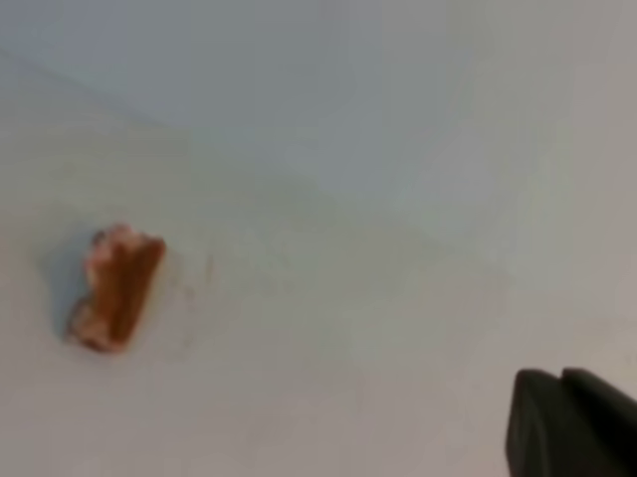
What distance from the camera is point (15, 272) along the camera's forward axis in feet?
1.500

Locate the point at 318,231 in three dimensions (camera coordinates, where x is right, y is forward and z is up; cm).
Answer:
(1.1, 60.2, 2.5)

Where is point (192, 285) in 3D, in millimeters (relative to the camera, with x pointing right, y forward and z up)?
(-95, 500, -24)

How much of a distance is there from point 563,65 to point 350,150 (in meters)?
0.207

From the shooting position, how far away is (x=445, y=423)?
1.573 feet

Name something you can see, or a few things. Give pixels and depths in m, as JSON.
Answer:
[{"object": "rag", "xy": [114, 288], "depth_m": 0.464}]

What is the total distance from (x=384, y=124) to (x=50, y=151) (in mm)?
315

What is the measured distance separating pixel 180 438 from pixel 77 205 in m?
0.235

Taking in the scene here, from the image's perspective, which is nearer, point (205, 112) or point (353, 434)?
point (353, 434)

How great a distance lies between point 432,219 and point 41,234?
0.374 metres

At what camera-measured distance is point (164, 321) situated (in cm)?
46.6

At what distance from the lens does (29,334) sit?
42.5cm

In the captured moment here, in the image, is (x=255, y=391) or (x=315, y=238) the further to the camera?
(x=315, y=238)

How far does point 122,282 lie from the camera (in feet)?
1.544

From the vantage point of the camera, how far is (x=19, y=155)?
54.4 cm

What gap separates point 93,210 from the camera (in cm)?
52.6

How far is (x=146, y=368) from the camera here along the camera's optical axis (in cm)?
43.3
